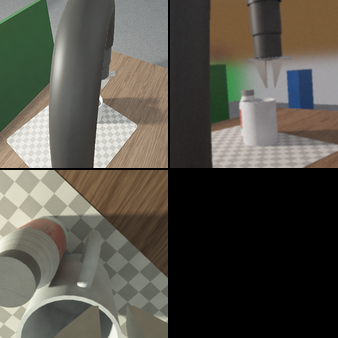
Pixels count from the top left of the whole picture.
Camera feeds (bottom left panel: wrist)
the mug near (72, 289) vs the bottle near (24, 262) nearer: bottle
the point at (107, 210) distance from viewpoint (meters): 0.20
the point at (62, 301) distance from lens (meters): 0.23
